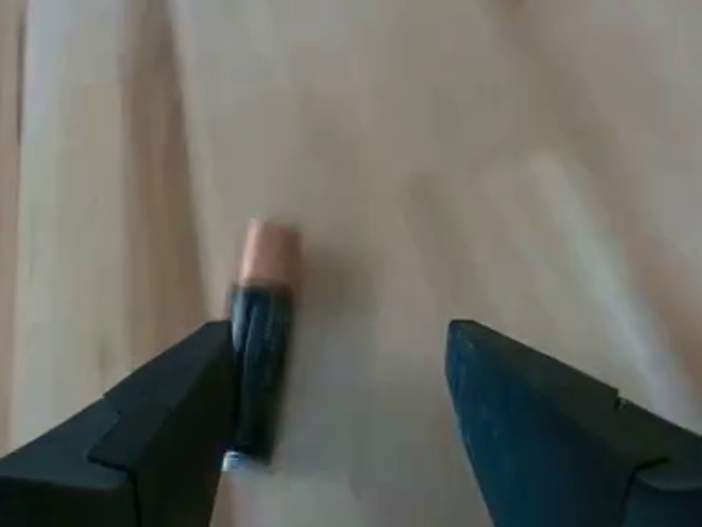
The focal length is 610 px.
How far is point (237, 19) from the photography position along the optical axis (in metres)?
0.172

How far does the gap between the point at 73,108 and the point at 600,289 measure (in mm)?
139

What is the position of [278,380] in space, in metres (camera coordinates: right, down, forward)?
(-0.015, 0.024, 0.124)

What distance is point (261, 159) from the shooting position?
14.9 centimetres

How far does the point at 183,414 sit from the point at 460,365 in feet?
0.164

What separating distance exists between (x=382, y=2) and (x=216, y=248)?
9.0 centimetres

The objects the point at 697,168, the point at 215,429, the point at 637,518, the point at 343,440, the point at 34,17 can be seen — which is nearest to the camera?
the point at 637,518

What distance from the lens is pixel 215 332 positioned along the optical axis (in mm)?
97

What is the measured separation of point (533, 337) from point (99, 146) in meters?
0.115

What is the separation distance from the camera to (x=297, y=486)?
4.56 inches

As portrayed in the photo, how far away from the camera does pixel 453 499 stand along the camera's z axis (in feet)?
0.378

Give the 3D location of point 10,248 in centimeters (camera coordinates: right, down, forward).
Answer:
(-8.2, -0.3, 13.7)

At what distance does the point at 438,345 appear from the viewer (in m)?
0.129

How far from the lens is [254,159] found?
149 mm

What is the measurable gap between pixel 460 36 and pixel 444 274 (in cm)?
7.3

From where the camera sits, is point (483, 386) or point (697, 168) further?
point (697, 168)

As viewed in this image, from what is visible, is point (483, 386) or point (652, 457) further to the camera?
point (483, 386)

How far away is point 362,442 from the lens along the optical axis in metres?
0.120

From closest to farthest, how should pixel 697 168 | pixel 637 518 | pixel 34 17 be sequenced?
1. pixel 637 518
2. pixel 697 168
3. pixel 34 17

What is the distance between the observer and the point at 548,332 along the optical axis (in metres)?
0.130

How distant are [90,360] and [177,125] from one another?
0.065 metres

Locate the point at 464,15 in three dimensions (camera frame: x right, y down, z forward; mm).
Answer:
(32, -70, 171)

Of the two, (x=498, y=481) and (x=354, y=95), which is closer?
(x=498, y=481)
